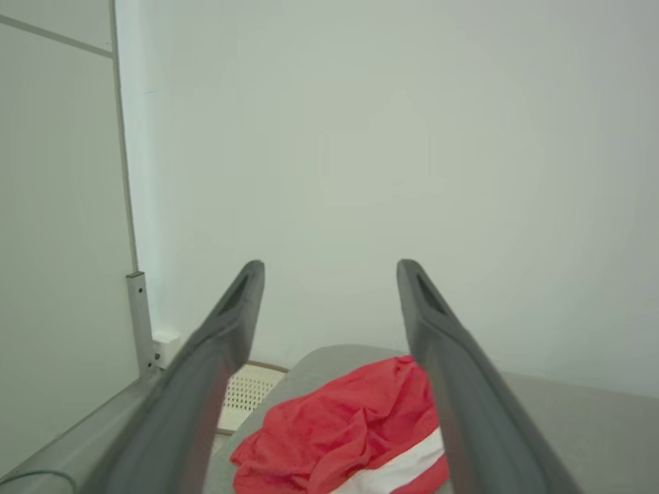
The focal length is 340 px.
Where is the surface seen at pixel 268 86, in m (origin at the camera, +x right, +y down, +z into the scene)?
(-0.126, -0.327, 0.674)

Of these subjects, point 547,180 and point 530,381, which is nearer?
point 530,381

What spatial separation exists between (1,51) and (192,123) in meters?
0.336

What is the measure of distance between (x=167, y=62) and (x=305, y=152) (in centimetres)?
40.0

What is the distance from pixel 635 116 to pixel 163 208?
0.930 meters

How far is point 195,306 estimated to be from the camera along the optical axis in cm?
82.7

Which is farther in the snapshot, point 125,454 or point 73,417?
point 73,417

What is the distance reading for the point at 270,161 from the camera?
2.295 ft

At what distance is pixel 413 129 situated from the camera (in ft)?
1.972

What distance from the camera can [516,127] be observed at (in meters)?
0.549

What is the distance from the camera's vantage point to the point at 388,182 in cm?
63.2

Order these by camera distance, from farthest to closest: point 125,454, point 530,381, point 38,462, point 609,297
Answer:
point 38,462
point 609,297
point 530,381
point 125,454

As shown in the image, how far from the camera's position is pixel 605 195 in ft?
1.716

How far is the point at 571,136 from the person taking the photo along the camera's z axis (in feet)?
1.723

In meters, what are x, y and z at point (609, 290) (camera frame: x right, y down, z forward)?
(0.451, 0.071, 0.541)

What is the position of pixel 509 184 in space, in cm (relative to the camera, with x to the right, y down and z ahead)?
(30.2, -10.6, 56.7)

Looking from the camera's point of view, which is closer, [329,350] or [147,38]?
[329,350]

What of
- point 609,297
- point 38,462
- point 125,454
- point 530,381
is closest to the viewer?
point 125,454

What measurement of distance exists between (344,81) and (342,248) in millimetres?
318

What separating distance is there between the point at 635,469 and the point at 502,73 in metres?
0.549

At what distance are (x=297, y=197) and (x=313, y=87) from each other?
21.8 cm

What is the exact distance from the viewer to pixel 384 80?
1.977 feet

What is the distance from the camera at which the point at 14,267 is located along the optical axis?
56.0 centimetres
